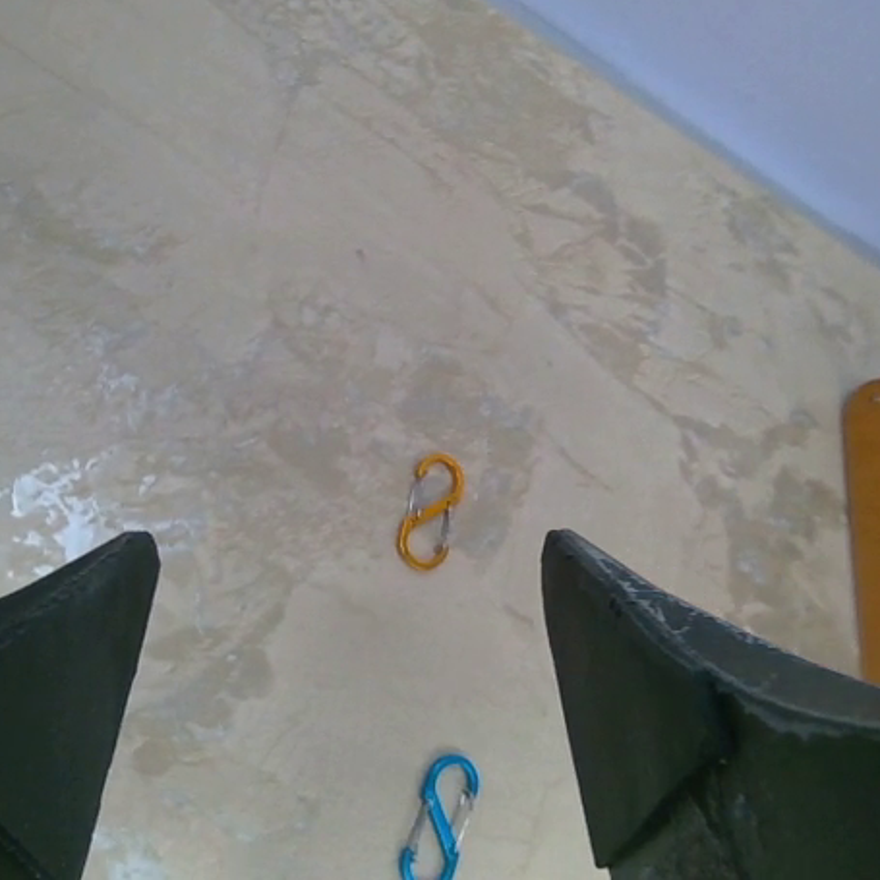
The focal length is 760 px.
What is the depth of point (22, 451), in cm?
27.0
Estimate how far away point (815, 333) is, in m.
0.459
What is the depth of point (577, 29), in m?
0.449
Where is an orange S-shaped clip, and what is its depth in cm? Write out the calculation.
Position in the image: (438, 511)
Edges: (416, 569), (445, 455)
Apparent size = sqrt((445 - 416)**2 + (569 - 455)**2) = 118 px
True size ~ 5.2 cm
Depth = focal length * true size / apparent size = 760 * 5.2 / 118 = 33.5 cm
